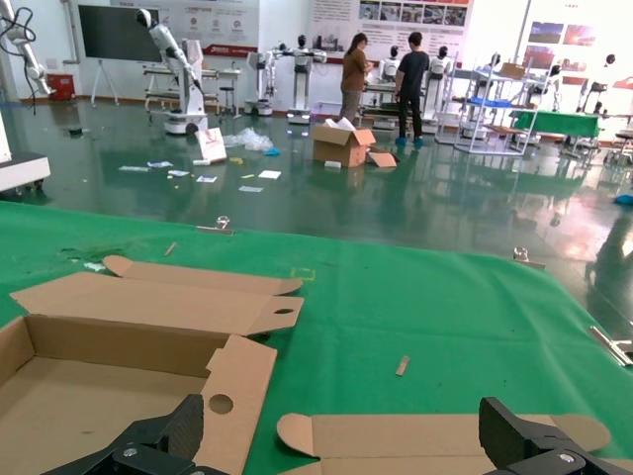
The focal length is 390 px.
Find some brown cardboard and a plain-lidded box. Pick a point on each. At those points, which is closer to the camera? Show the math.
Brown cardboard: pixel (136, 271), depth ≈ 59.6 cm
Plain-lidded box: pixel (339, 145), depth ≈ 425.5 cm
Depths: 59.6 < 425.5
Answer: brown cardboard
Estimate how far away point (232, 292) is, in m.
0.53
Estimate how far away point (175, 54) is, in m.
4.85
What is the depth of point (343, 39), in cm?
589.8
